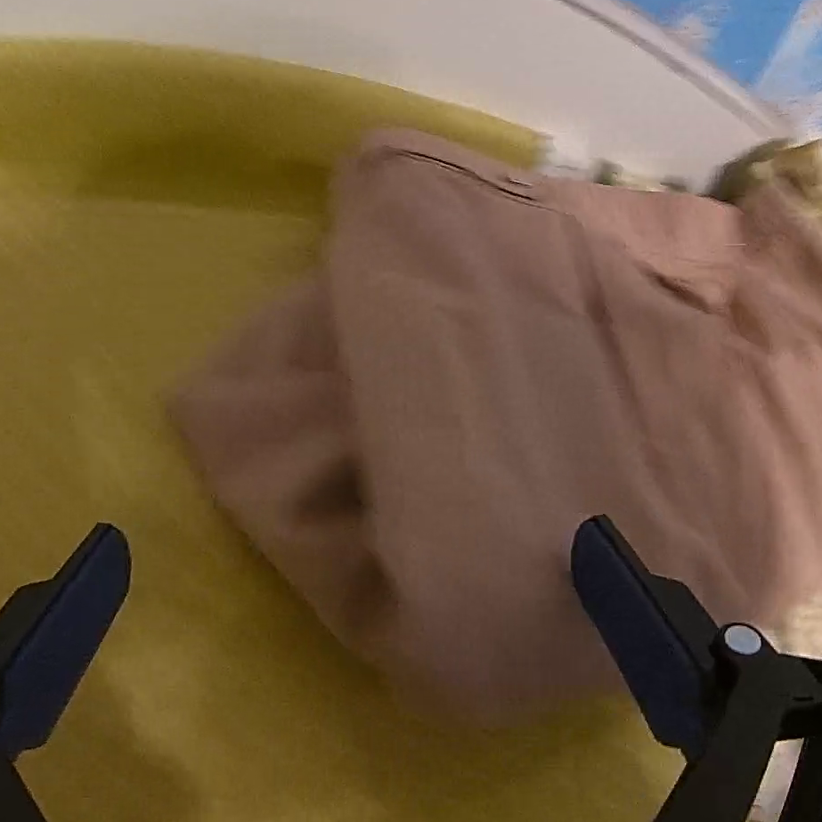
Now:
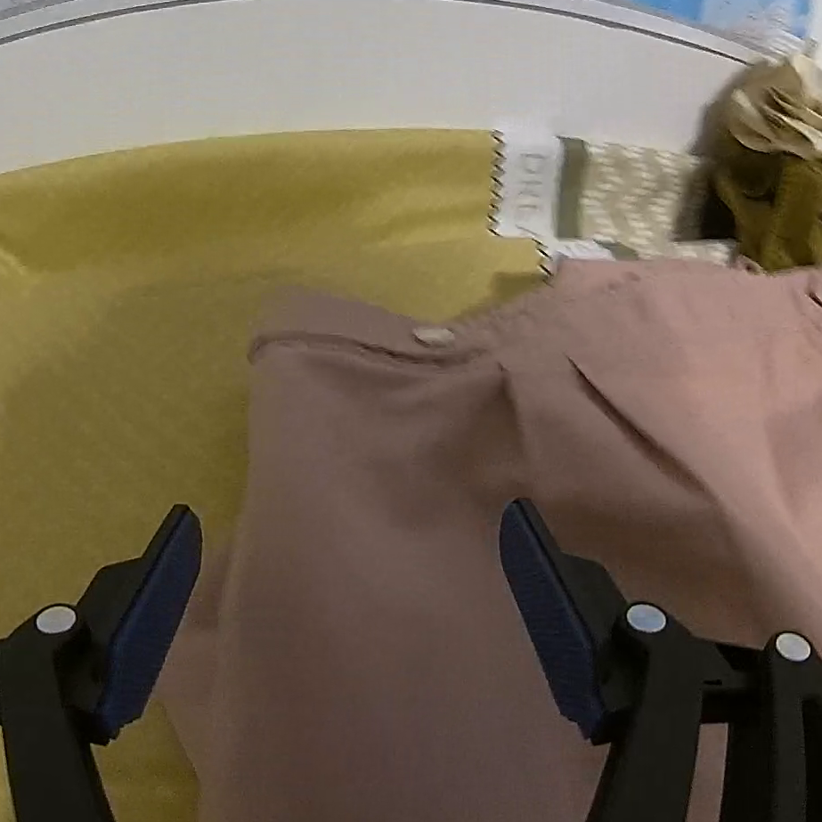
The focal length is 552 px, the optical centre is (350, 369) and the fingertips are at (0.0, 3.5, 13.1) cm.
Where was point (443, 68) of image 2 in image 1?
[517, 56]
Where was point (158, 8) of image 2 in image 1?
out of view
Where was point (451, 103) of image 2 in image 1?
[511, 93]
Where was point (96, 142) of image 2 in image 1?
[122, 26]
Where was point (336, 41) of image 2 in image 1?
out of view
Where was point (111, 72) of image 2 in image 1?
out of view
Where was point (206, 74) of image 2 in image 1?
out of view
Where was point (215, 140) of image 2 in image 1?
[253, 59]
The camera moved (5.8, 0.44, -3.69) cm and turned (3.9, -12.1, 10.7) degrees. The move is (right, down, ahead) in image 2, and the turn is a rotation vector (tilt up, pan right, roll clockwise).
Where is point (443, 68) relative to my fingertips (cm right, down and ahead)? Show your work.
Same point in image 1: (517, 56)
Lens distortion: large, but it mostly cancels out here
Corrected for the turn = (517, 56) rotated by (-3.9, 12.1, -10.7) degrees = (582, 45)
Disparity in x = 582 - 443 = 139 px
Pixels from centre = 582 - 350 = 232 px
Depth = (focal length * move right - pixels from centre * move ahead) / disparity = (552 * 5.8 - 232 * (-3.69)) / 139 = (3201.6 - (-856.08)) / 139 = 4057.68 / 139 = 29.2 cm
Right of the camera ~ 5.5 cm
Down from the camera ~ -18.1 cm
Offset = (right, down, depth) - fingertips = (5.5, -18.1, 29.2) - (0.0, 3.5, 13.1) = (5.5, -21.6, 16.1) cm
Between the fingers? no
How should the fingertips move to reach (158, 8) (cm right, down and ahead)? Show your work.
Same point in image 1: out of view, so can't triangulate
Estimated depth ~ 22.3 cm
Right of the camera ~ -9.7 cm
Down from the camera ~ -18.3 cm
Offset = (right, down, depth) - fingertips = (-9.7, -18.3, 22.3) - (0.0, 3.5, 13.1) = (-9.7, -21.8, 9.2) cm
Between the fingers? no
